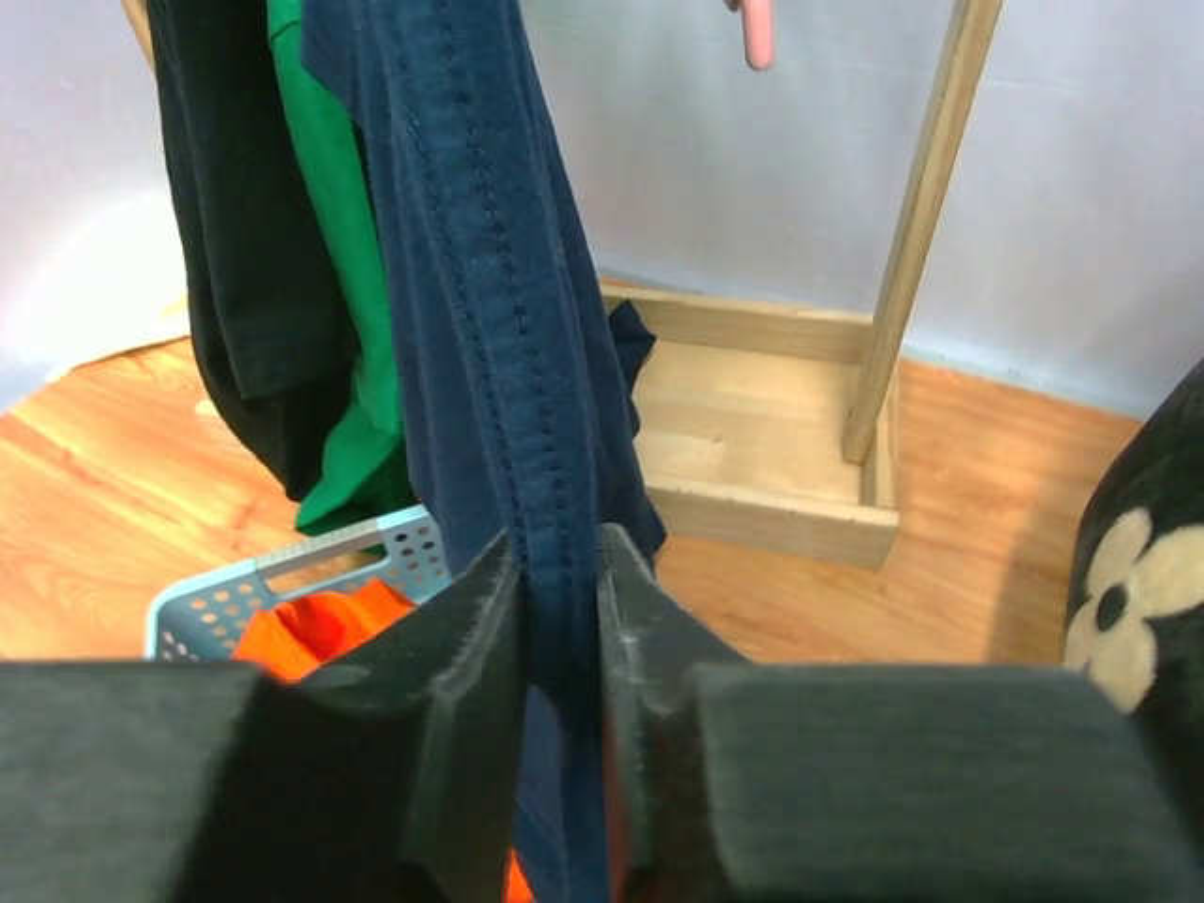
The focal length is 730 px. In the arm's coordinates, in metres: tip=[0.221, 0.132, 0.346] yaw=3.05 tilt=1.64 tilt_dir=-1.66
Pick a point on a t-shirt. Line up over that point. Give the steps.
T-shirt: pixel (493, 283)
Spot straight below the gripper: (564, 543)
Error right in the picture ≈ -0.005 m
Error up in the picture ≈ 0.001 m
Picture right, in the arm's axes = (cos(yaw), sin(yaw)) = (cos(3.05), sin(3.05)) = (-0.996, 0.091)
Picture up, in the arm's axes = (-sin(yaw), cos(yaw)) = (-0.091, -0.996)
Move = error right · picture right + error up · picture up = -0.005 · (-0.996, 0.091) + 0.001 · (-0.091, -0.996) = (0.005, -0.001) m
New position = tip + move = (0.221, 0.132) + (0.005, -0.001) = (0.226, 0.131) m
Distance to move = √(0.005² + (-0.001)²) = 0.005 m
Already lined up (within 0.02 m)? 0.005 < 0.02, so yes
